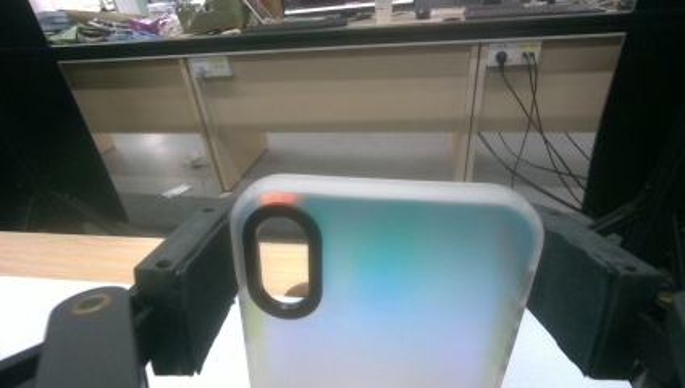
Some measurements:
the point at (31, 47) vs the point at (244, 261), which is further away

the point at (31, 47)

the depth at the point at (25, 212)? (in centimeters)

126.3 cm

Need depth of the translucent phone case at (404, 283) from the camera. (in centimeters)

8.2 cm

Let me know the depth of the point at (425, 39). (in centimeters)

97.2 cm

Work out how far the point at (432, 335) is from the camera's viewpoint. (in centimeters)

8.7 cm

depth of the point at (485, 152)
(in centimeters)

191.0 cm

How far away does the point at (462, 278) sit from the point where this was shot? (in centimeters)

8.1 cm

